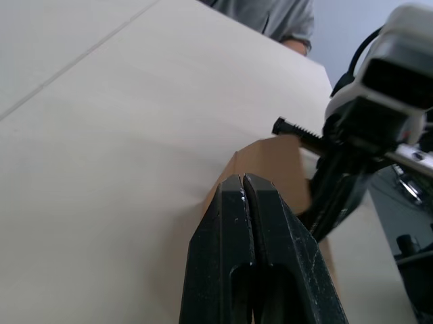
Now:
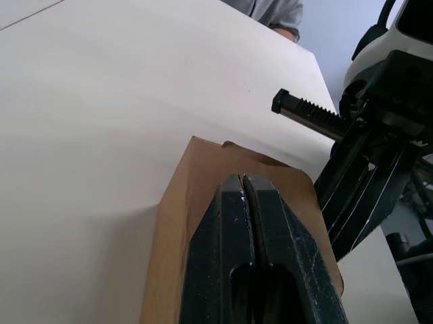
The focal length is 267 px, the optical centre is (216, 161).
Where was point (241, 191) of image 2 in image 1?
on the gripper
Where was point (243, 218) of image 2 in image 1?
on the gripper
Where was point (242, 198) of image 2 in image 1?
on the gripper
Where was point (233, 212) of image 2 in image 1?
on the gripper
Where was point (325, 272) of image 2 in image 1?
on the gripper
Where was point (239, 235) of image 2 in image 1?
on the gripper
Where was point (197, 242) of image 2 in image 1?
on the gripper
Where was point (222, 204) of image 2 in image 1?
on the gripper
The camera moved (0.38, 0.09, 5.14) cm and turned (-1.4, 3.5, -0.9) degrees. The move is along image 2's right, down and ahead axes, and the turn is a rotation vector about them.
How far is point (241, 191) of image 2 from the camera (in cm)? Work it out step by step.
Match in image 1: it moves with the camera, so can't triangulate
Depth by eye ≈ 7.3 cm
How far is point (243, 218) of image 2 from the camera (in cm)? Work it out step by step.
Match in image 1: it moves with the camera, so can't triangulate
Depth by eye ≈ 6.6 cm
